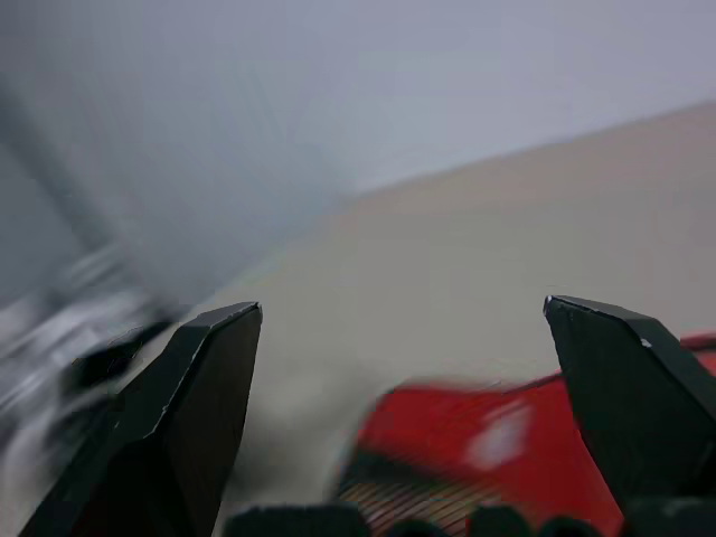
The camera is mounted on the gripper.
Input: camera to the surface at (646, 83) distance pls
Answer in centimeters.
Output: 49.6
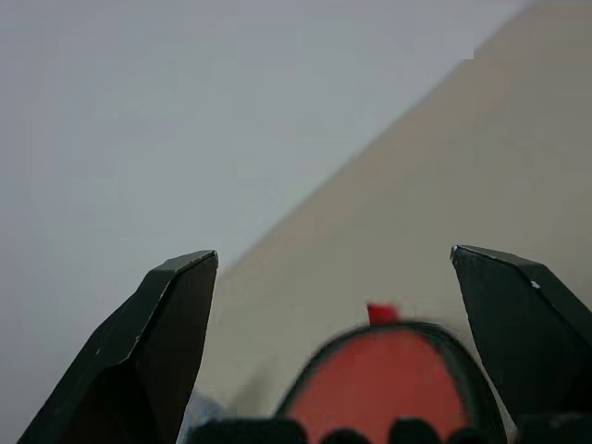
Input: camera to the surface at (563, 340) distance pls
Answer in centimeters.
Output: 6.2
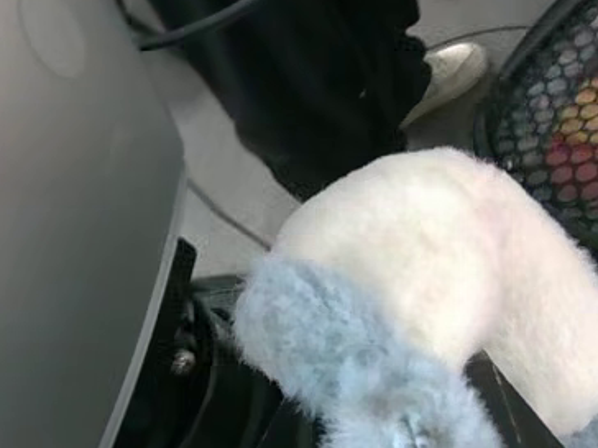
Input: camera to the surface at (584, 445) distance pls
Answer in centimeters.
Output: 9.0
